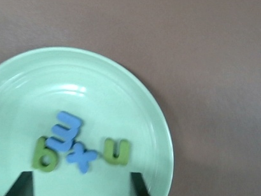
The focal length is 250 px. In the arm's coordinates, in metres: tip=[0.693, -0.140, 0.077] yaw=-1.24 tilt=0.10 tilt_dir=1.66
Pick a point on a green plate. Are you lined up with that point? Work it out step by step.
Green plate: at (5, 102)
Spot straight below the gripper: (93, 157)
Gap right in the picture ≈ -0.085 m
Gap up in the picture ≈ 0.055 m
Picture right, in the arm's axes = (cos(yaw), sin(yaw)) = (cos(-1.24), sin(-1.24)) = (0.325, -0.946)
Picture up, in the arm's axes = (-sin(yaw), cos(yaw)) = (0.946, 0.325)
Move = gap right · picture right + gap up · picture up = -0.085 · (0.325, -0.946) + 0.055 · (0.946, 0.325) = (0.024, 0.098) m
Target = tip + move = (0.693, -0.140) + (0.024, 0.098) = (0.717, -0.042) m
Length of the move = √(0.024² + 0.098²) = 0.101 m
Lined up (within 0.02 m)? 0.101 ≥ 0.02, so no
